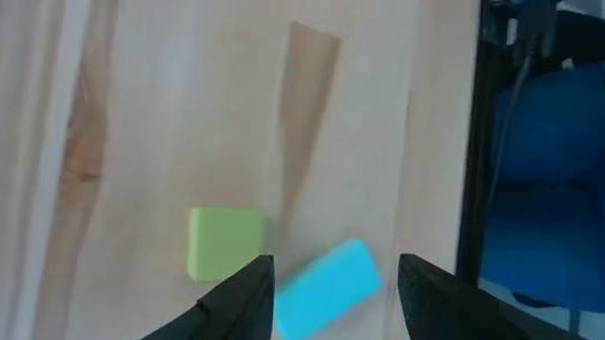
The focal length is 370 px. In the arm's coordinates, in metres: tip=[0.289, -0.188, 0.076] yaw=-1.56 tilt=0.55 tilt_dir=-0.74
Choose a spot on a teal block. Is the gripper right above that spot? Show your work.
Teal block: pixel (328, 291)
Spot straight below the gripper: (259, 253)
Gap right in the picture: about 0.033 m
Gap up in the picture: about -0.019 m
Picture right, in the arm's axes = (cos(yaw), sin(yaw)) = (cos(-1.56), sin(-1.56)) = (0.011, -1.000)
Picture up, in the arm's axes = (-sin(yaw), cos(yaw)) = (1.000, 0.011)
Move = gap right * picture right + gap up * picture up = 0.033 * (0.011, -1.000) + (-0.019) * (1.000, 0.011) = (-0.019, -0.033) m
New position = tip + move = (0.289, -0.188) + (-0.019, -0.033) = (0.270, -0.221) m
Length of the move = sqrt((-0.019)^2 + (-0.033)^2) = 0.038 m
Lined up (within 0.02 m)? 0.038 >= 0.02, so no
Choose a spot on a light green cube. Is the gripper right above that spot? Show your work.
Light green cube: pixel (222, 243)
Spot straight below the gripper: (259, 253)
Gap right in the picture: about -0.019 m
Gap up in the picture: about 0.005 m
Picture right, in the arm's axes = (cos(yaw), sin(yaw)) = (cos(-1.56), sin(-1.56)) = (0.011, -1.000)
Picture up, in the arm's axes = (-sin(yaw), cos(yaw)) = (1.000, 0.011)
Move = gap right * picture right + gap up * picture up = -0.019 * (0.011, -1.000) + 0.005 * (1.000, 0.011) = (0.005, 0.019) m
New position = tip + move = (0.289, -0.188) + (0.005, 0.019) = (0.294, -0.169) m
Length of the move = sqrt(0.005^2 + 0.019^2) = 0.01965 m
Lined up (within 0.02 m)? 0.01965 < 0.02, so yes
